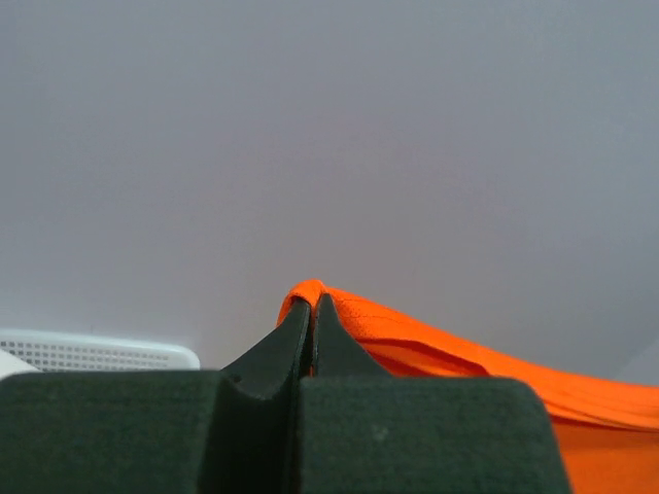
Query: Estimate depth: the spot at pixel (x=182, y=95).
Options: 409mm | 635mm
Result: 409mm
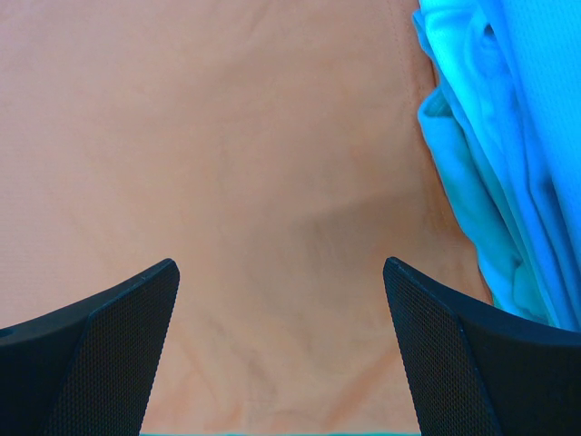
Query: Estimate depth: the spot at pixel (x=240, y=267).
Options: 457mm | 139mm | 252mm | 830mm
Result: 252mm
